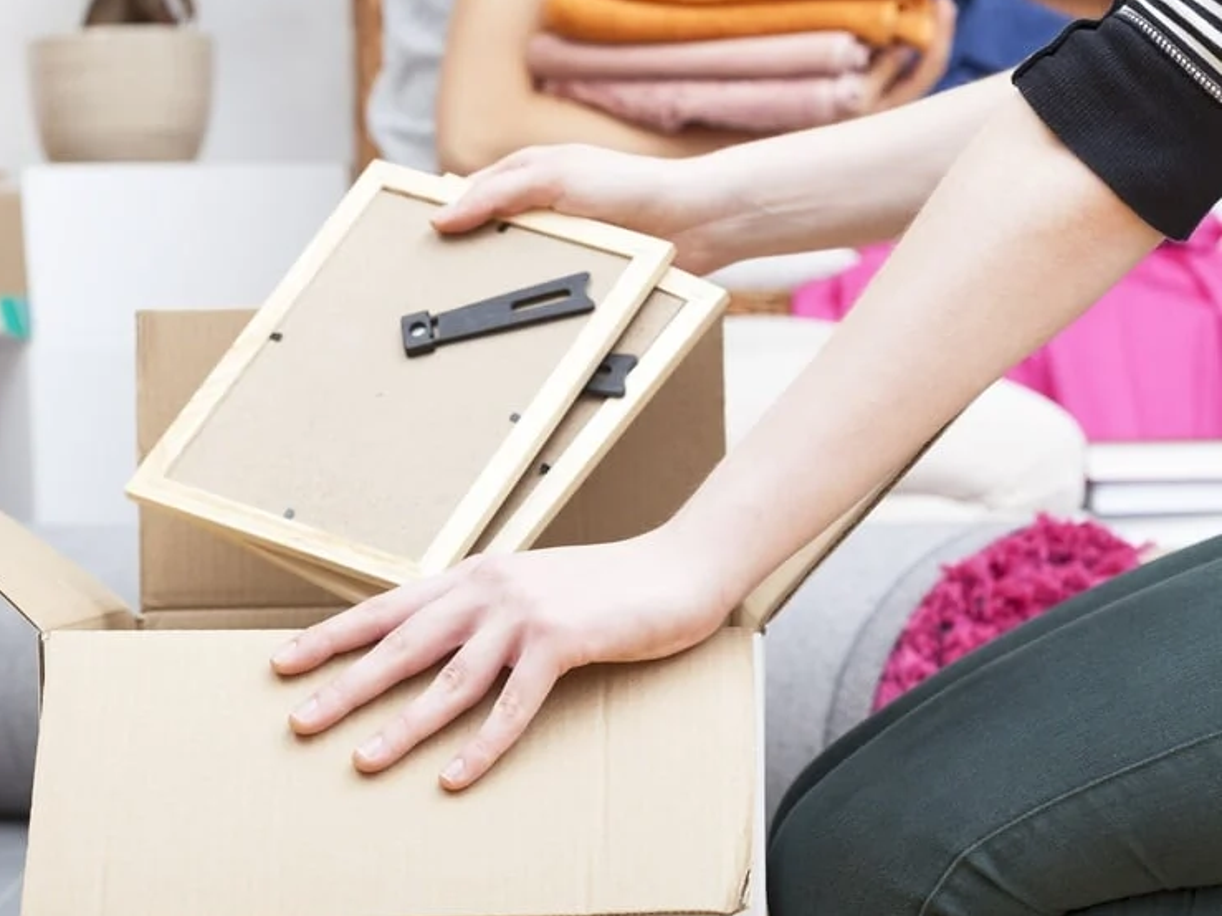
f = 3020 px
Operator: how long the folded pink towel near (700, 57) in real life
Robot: 0.28 metres
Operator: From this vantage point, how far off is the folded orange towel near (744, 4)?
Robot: 2.49 metres
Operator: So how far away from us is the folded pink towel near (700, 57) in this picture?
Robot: 2.48 metres
